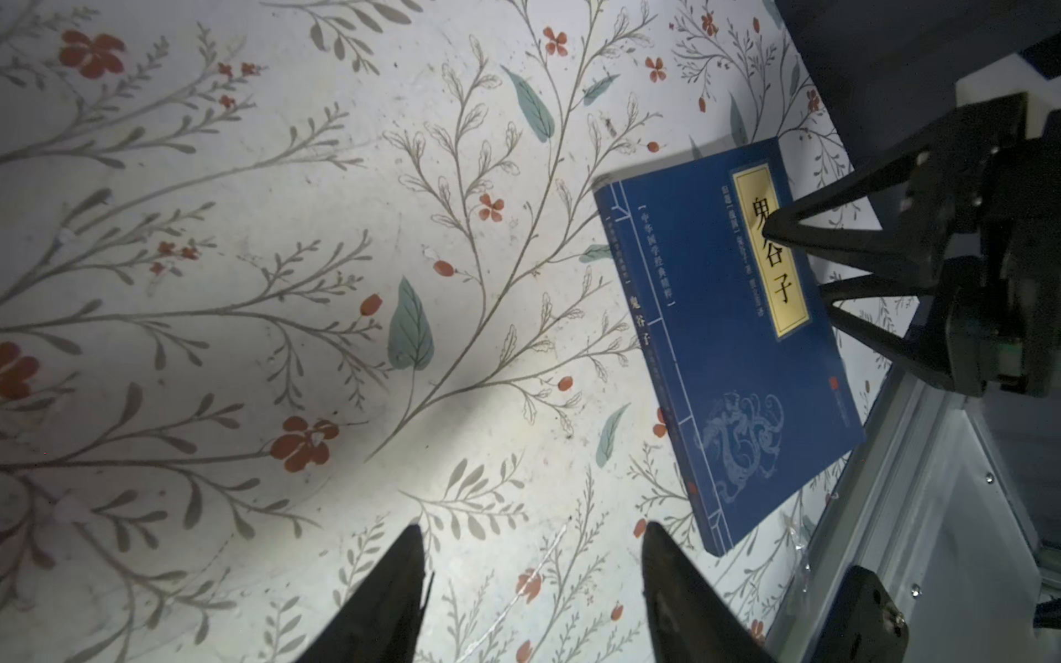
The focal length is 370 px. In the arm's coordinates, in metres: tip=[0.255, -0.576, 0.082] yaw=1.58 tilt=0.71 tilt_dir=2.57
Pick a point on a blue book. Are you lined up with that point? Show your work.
Blue book: at (727, 309)
Going straight down, the gripper lands at: (466, 482)
Error right in the image ≈ 0.137 m
Error up in the image ≈ 0.072 m
Image right, in the arm's axes = (cos(yaw), sin(yaw)) = (cos(1.58), sin(1.58)) = (-0.009, 1.000)
Image up, in the arm's axes = (-sin(yaw), cos(yaw)) = (-1.000, -0.009)
Move = error right * image right + error up * image up = 0.137 * (-0.009, 1.000) + 0.072 * (-1.000, -0.009) = (-0.073, 0.136) m
Target = tip + move = (0.255, -0.576) + (-0.073, 0.136) = (0.182, -0.440) m
Distance to move = sqrt((-0.073)^2 + 0.136^2) = 0.154 m
Lined up (within 0.02 m)? 0.154 >= 0.02, so no
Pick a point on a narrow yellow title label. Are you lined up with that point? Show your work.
Narrow yellow title label: at (753, 183)
Going straight down, the gripper lands at: (466, 482)
Error right in the image ≈ 0.160 m
Error up in the image ≈ 0.142 m
Image right, in the arm's axes = (cos(yaw), sin(yaw)) = (cos(1.58), sin(1.58)) = (-0.009, 1.000)
Image up, in the arm's axes = (-sin(yaw), cos(yaw)) = (-1.000, -0.009)
Move = error right * image right + error up * image up = 0.160 * (-0.009, 1.000) + 0.142 * (-1.000, -0.009) = (-0.143, 0.159) m
Target = tip + move = (0.255, -0.576) + (-0.143, 0.159) = (0.112, -0.417) m
Distance to move = sqrt((-0.143)^2 + 0.159^2) = 0.214 m
Lined up (within 0.02 m)? 0.214 >= 0.02, so no
